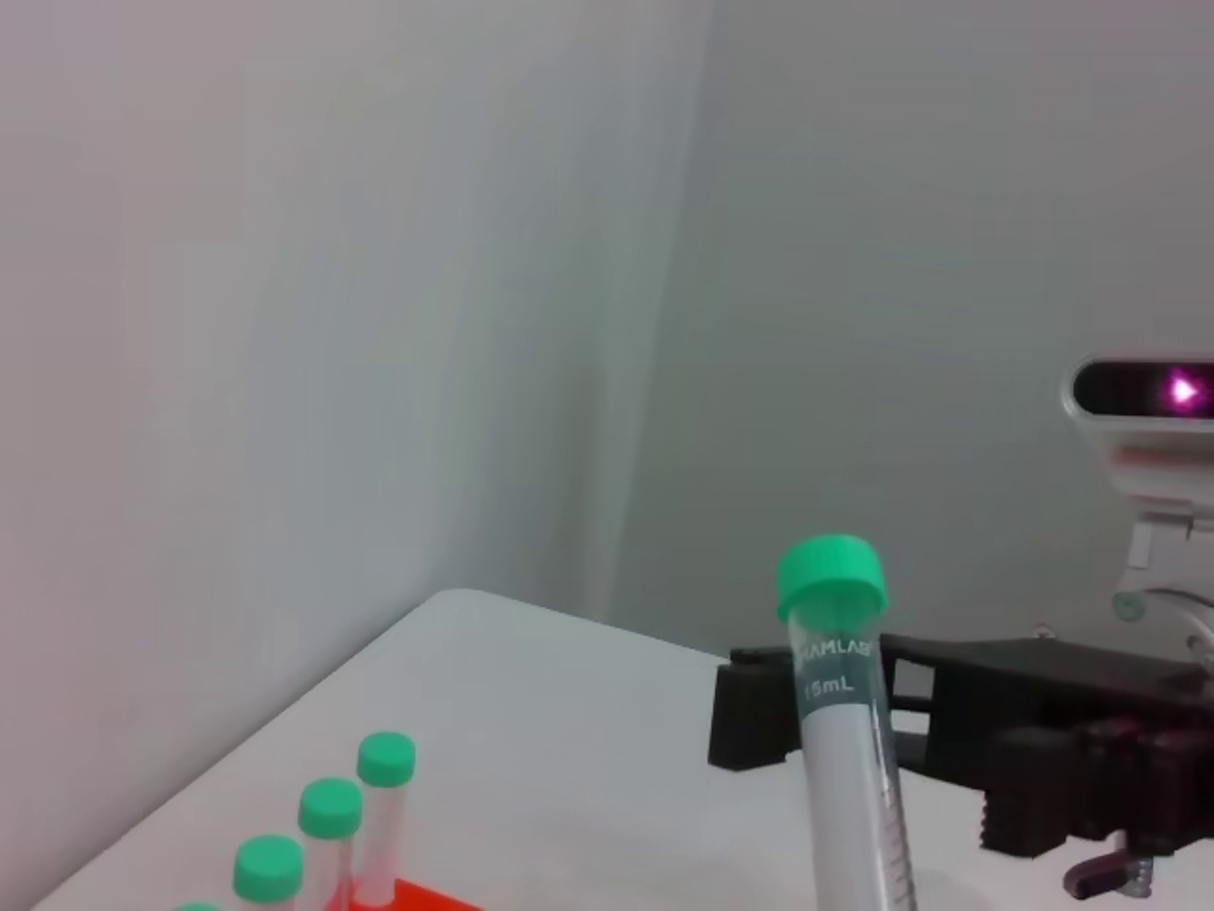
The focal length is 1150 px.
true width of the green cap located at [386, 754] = 2.3 centimetres
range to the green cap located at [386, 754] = 49.2 centimetres
